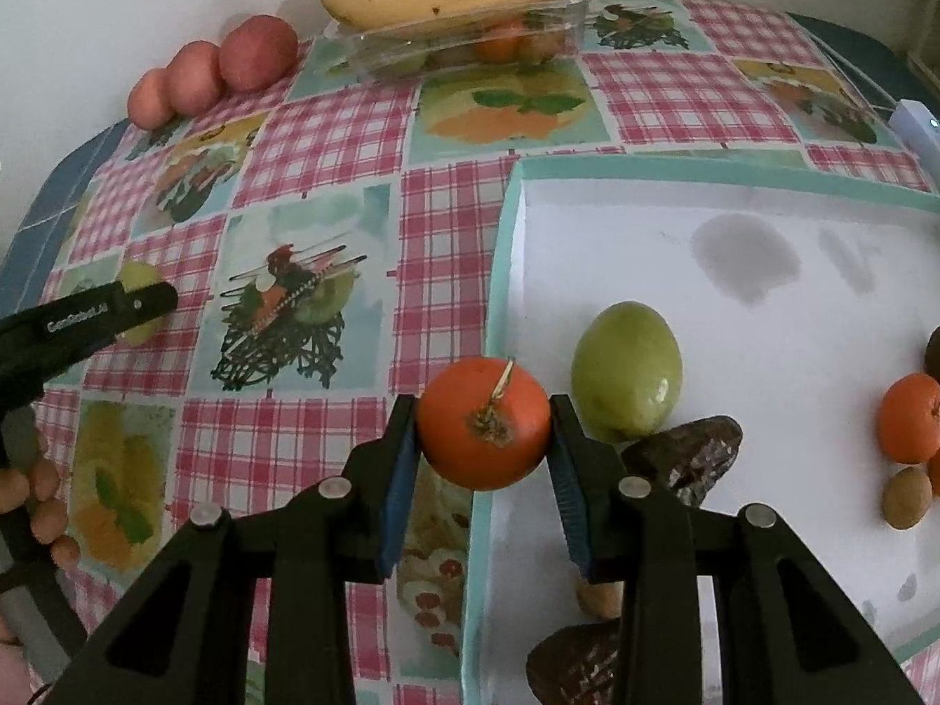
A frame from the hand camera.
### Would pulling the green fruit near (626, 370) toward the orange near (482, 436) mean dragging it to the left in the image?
Yes.

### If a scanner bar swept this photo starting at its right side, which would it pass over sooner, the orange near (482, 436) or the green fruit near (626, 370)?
The green fruit.

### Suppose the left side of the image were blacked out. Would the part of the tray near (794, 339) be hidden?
No.

